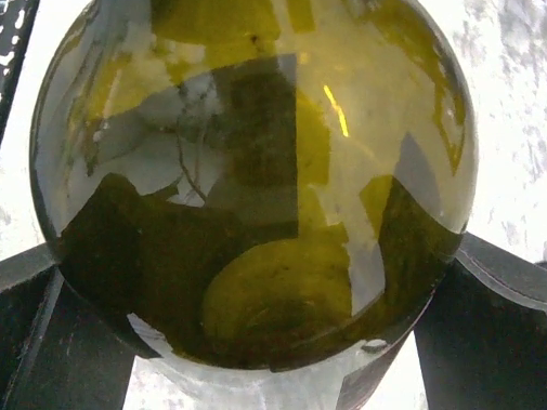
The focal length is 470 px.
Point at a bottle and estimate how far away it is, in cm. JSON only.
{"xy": [255, 140], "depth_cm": 6.2}
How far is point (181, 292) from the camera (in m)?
0.068
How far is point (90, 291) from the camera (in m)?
0.078
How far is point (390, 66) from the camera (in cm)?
6.9
